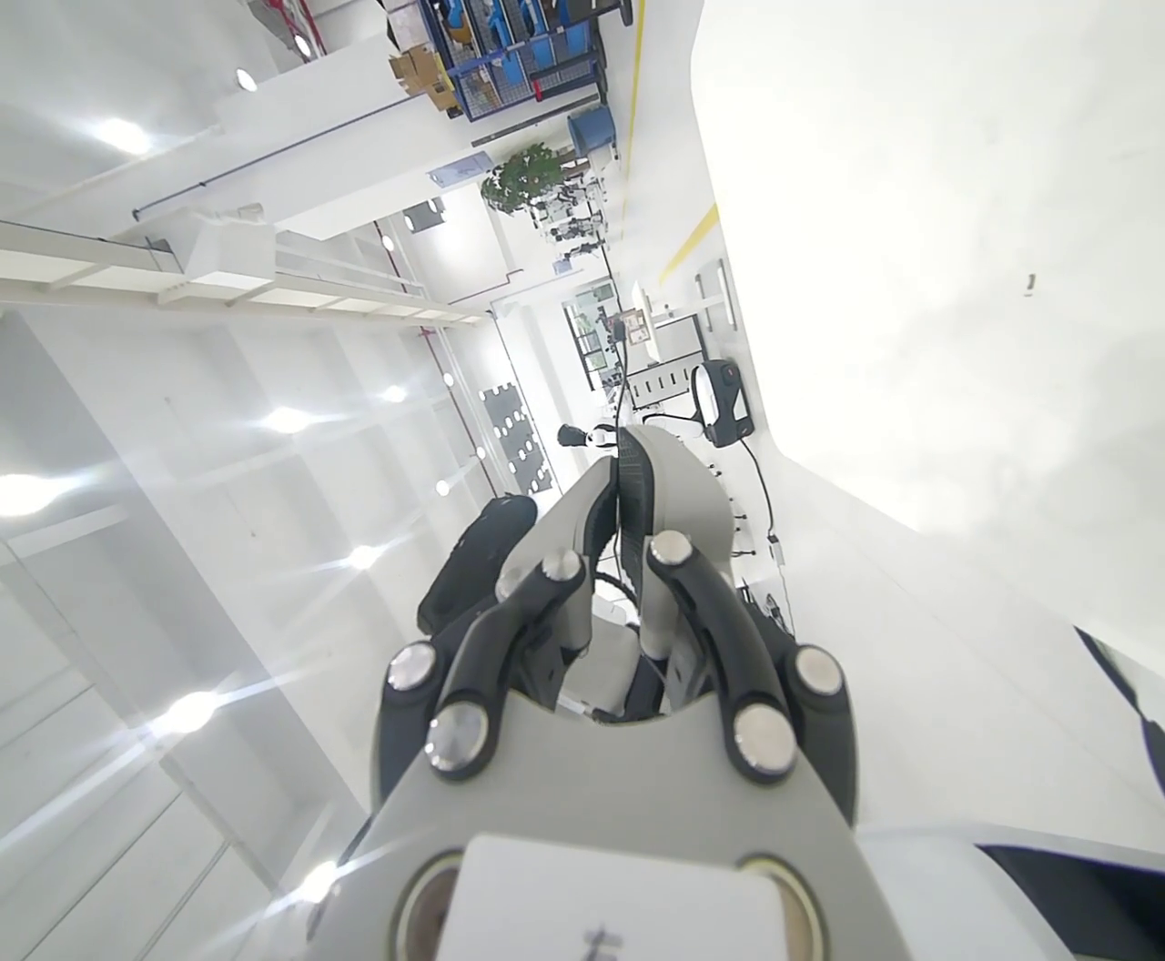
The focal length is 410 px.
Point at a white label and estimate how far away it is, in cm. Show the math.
Location: (523, 899)
Opposite edges: (453, 898), (778, 898)
Span in the image = 778 − 453 = 325 px
Actual span ≈ 3.6 cm
Depth = focal length × actual span / span in the image = 410 × 3.6 / 325 = 4.5 cm
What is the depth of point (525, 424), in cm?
770.6
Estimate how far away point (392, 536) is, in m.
5.570
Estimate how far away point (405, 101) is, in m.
4.048
